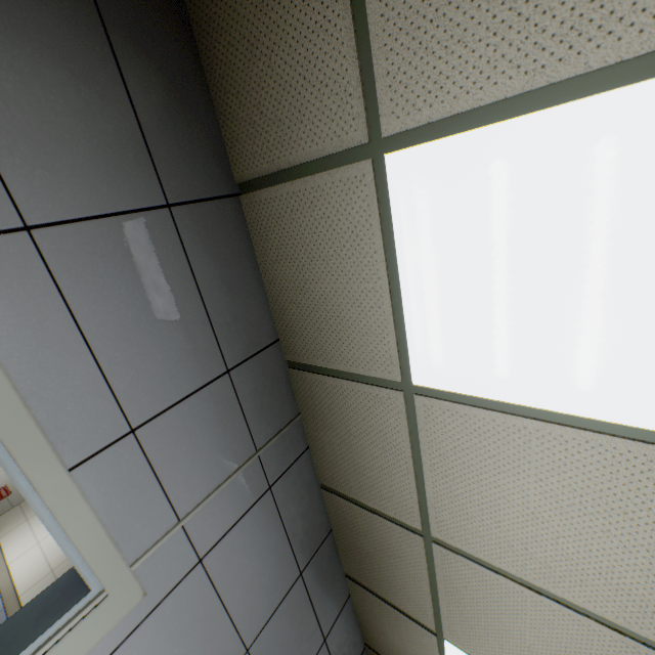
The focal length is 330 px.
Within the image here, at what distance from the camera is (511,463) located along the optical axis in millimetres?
1350

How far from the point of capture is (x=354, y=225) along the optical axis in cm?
133

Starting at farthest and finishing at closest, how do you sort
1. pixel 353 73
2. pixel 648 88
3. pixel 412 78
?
pixel 353 73, pixel 412 78, pixel 648 88

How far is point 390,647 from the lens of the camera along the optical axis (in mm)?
2775

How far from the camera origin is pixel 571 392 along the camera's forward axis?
3.61 feet

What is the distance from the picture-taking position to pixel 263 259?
174cm

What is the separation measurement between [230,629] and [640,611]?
1928 millimetres

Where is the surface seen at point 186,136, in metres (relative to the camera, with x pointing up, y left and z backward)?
(0.83, 0.61, -1.43)

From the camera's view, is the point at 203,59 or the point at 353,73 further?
the point at 203,59

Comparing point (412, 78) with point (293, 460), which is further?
point (293, 460)

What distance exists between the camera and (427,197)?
1.12 metres

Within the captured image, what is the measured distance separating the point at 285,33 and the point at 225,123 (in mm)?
477

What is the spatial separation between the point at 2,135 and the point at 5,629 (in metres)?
1.71

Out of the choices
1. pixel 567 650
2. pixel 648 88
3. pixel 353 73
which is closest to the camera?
pixel 648 88

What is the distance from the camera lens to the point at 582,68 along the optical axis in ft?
2.59

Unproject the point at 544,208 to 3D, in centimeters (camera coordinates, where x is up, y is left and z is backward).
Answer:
(34, -63, -94)

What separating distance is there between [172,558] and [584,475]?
69.6 inches

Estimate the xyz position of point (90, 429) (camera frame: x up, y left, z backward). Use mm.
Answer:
(-381, 887, -1226)

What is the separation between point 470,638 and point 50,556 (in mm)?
7339

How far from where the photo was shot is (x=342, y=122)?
119 cm

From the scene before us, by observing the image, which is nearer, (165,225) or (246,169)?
(165,225)

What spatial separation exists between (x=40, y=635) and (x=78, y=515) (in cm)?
41

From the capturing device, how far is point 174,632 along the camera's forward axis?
1.56 metres
